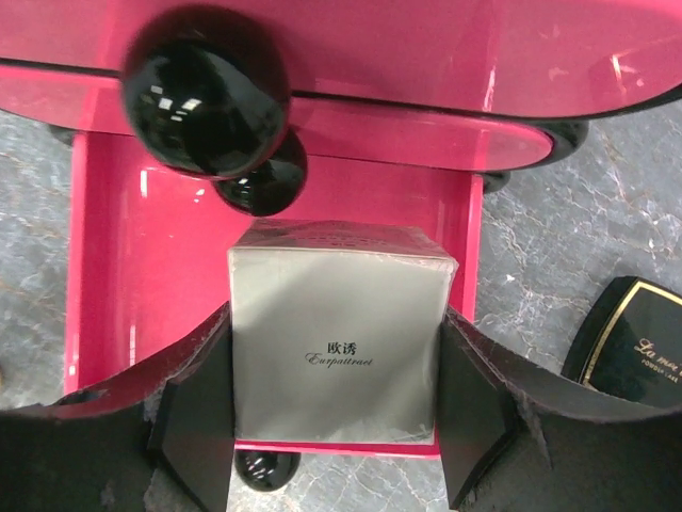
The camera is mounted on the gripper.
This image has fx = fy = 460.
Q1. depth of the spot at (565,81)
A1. Around 9.1 centimeters.

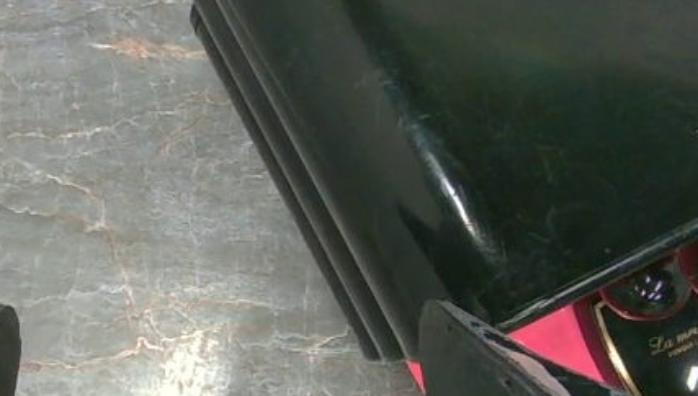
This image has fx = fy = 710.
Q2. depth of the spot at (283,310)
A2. Around 35.9 centimeters.

